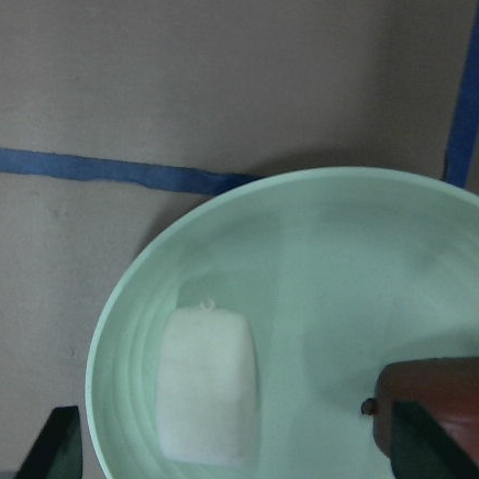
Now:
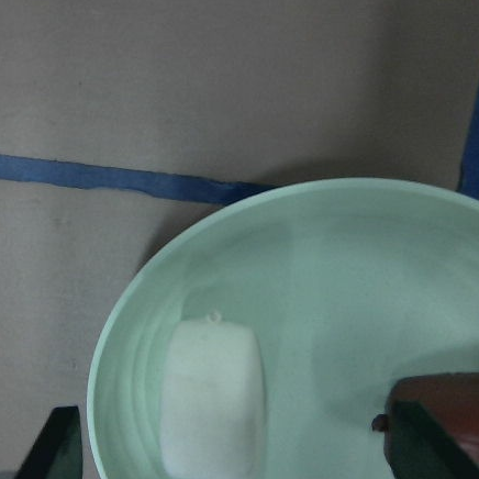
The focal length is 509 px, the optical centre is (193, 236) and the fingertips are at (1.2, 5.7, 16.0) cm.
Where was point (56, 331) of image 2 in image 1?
[55, 320]
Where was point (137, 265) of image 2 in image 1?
[133, 254]
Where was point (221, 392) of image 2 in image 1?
[214, 375]
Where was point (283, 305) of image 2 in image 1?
[275, 293]
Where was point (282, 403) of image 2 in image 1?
[275, 388]
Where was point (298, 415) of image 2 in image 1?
[290, 400]
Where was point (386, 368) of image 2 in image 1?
[375, 354]
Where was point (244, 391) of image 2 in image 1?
[236, 374]
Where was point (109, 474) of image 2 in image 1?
[108, 459]
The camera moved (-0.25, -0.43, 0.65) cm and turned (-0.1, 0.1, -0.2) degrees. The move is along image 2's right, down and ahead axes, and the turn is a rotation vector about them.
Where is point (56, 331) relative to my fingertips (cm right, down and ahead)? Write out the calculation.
In image 1: (55, 320)
Lens distortion: small
Without the rotation = (55, 320) rotated by (0.1, -0.1, 0.2) degrees = (54, 319)
Shift in y = 319 − 331 = -12 px
Pixels from centre = 319 − 236 = 83 px
Depth = (focal length × move down − pixels from centre × move ahead) / shift = (509 × (-0.43) − 83 × 0.65) / (-12) = (-218.87 − 53.95) / (-12) = -272.82 / (-12) = 22.7 cm
Right of the camera = (x − centre x) × depth / focal length = (56 − 193) × 22.7 / 509 = -6.1 cm
Down from the camera = (y − centre y) × depth / focal length = (331 − 236) × 22.7 / 509 = 4.2 cm
From the fingertips = (right, down, depth) − fingertips = (-6.1, 4.2, 22.7) − (1.2, 5.7, 16.0) = (-7.3, -1.5, 6.7) cm
Would closing now pinch that exact spot? no
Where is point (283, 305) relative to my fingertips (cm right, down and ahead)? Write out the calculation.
In image 1: (275, 293)
Lens distortion: small
Without the rotation = (275, 293) rotated by (0.1, -0.1, 0.2) degrees = (274, 292)
Shift in y = 292 − 305 = -13 px
Pixels from centre = 292 − 236 = 56 px
Depth = (focal length × move down − pixels from centre × move ahead) / shift = (509 × (-0.43) − 56 × 0.65) / (-13) = (-218.87 − 36.4) / (-13) = -255.27 / (-13) = 19.6 cm
Right of the camera = (x − centre x) × depth / focal length = (283 − 193) × 19.6 / 509 = 3.5 cm
Down from the camera = (y − centre y) × depth / focal length = (305 − 236) × 19.6 / 509 = 2.7 cm
From the fingertips = (right, down, depth) − fingertips = (3.5, 2.7, 19.6) − (1.2, 5.7, 16.0) = (2.3, -3.0, 3.6) cm
Would closing now pinch that exact spot? no
